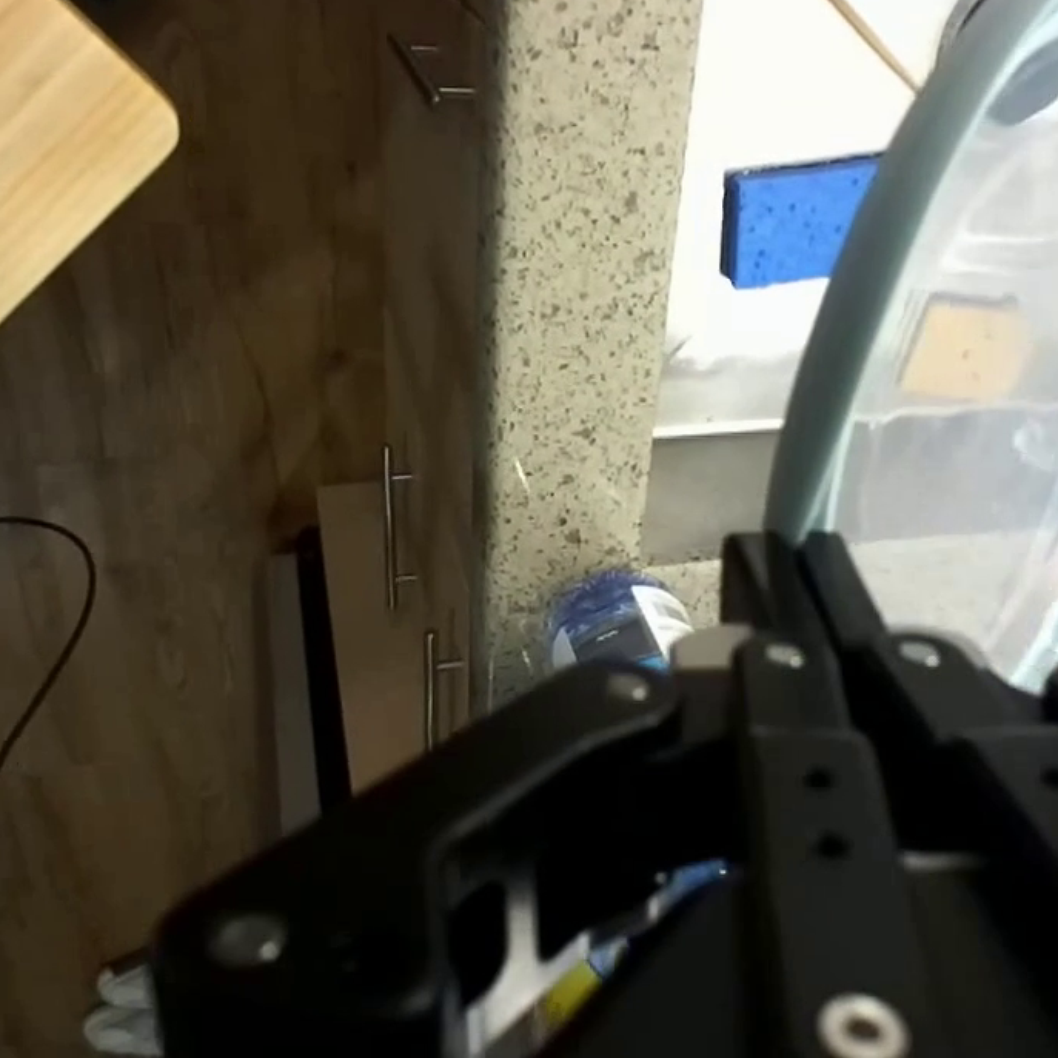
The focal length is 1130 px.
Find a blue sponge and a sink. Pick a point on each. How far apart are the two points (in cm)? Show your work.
Blue sponge: pixel (801, 220), depth: about 71.8 cm
Sink: pixel (709, 490), depth: about 73.3 cm
Difference in the image plane: about 18.0 cm
Depth difference = 73.3 - 71.8 = 1.5 cm
Total distance = sqrt(difference in the image plane^2 + depth difference^2) = sqrt(18.0^2 + 1.5^2) = 18.1 cm
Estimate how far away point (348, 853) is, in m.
0.10
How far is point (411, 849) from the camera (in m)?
0.10
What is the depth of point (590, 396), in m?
0.58
